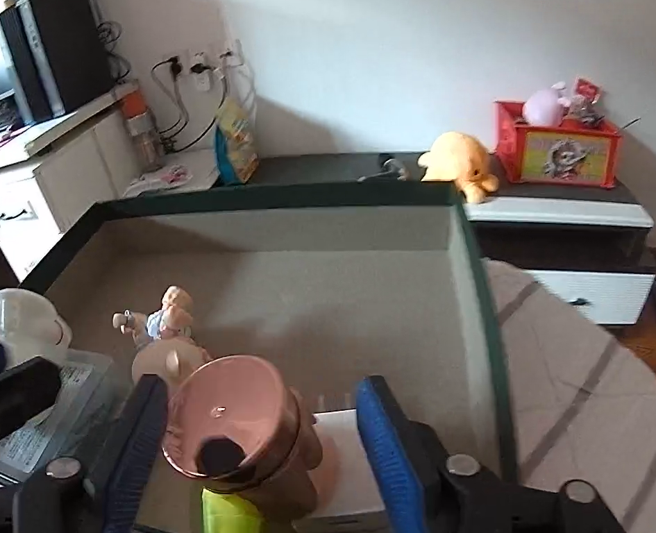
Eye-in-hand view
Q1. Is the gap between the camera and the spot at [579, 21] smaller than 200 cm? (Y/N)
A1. Y

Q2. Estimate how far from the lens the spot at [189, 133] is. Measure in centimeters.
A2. 124.2 cm

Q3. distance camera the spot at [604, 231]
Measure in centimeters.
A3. 94.6 cm

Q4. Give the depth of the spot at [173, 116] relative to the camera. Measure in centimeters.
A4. 121.6 cm

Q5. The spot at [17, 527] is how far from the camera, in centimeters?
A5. 4.5 cm

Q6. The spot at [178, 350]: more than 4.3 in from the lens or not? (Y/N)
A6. Y

